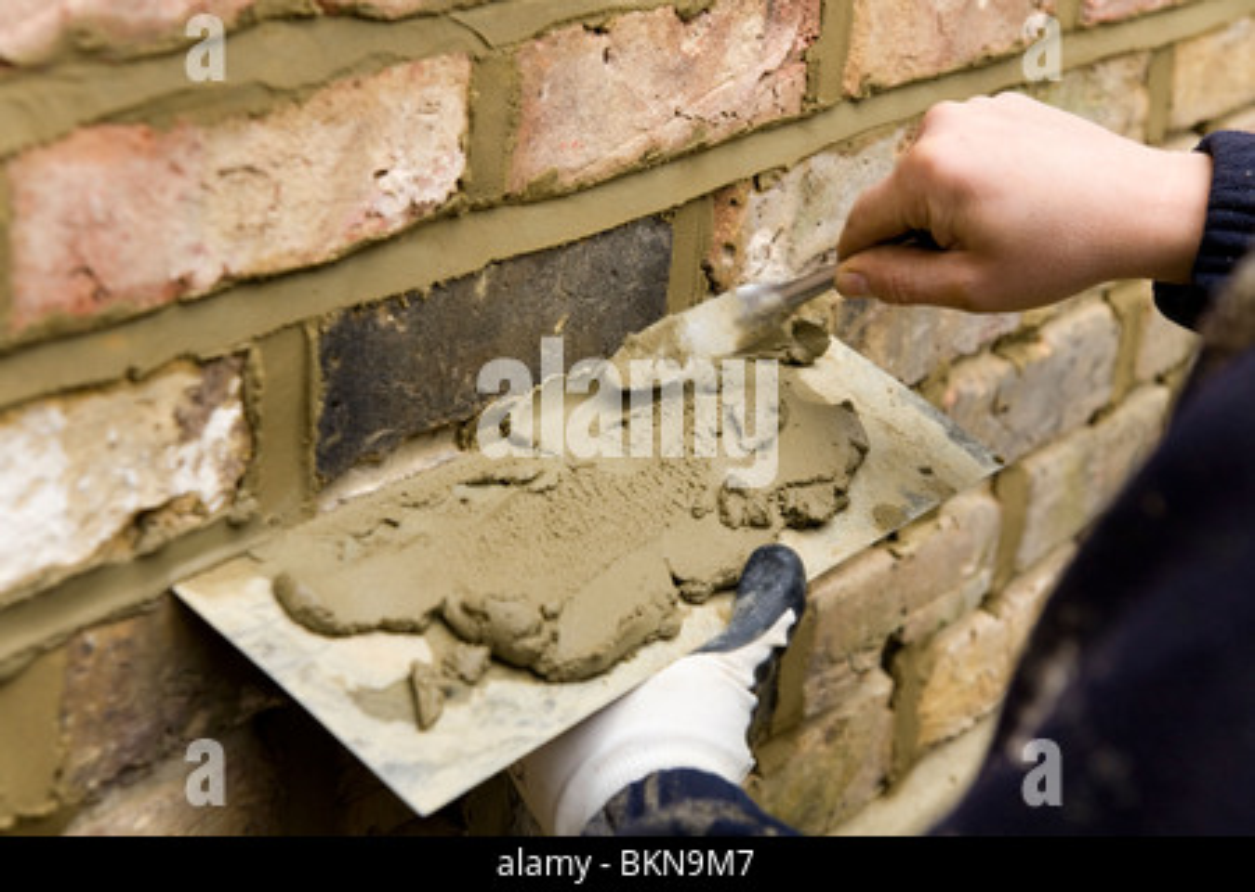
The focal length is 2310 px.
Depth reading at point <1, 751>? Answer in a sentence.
The scene depth at point <1, 751> is 99.3 cm.
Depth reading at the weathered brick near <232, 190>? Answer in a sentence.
The scene depth at the weathered brick near <232, 190> is 99.3 cm.
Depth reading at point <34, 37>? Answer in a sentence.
The scene depth at point <34, 37> is 90.9 cm.
